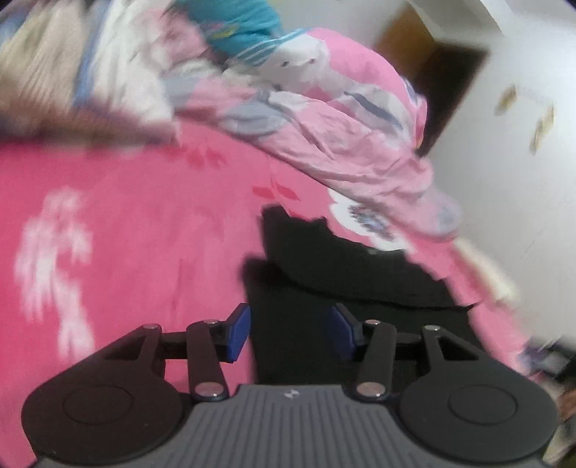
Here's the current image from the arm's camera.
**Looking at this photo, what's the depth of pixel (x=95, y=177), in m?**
0.261 m

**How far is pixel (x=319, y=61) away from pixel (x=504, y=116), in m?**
1.700 m

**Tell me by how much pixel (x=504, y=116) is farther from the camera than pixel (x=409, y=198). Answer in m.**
0.691 m

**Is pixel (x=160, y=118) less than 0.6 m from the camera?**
Yes

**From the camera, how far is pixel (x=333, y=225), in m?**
0.498 m

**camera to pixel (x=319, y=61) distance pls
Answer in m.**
0.760 m

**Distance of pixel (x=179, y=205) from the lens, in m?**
0.307 m

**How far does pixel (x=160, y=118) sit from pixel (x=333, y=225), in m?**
0.351 m

